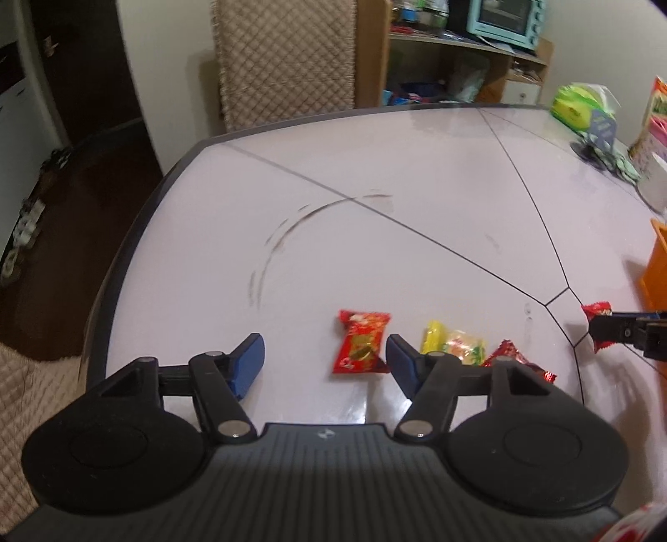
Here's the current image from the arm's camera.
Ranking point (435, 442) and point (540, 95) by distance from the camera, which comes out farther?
point (540, 95)
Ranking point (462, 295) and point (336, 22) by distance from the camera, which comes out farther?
point (336, 22)
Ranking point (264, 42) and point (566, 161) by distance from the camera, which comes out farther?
point (264, 42)
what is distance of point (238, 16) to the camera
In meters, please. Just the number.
0.653
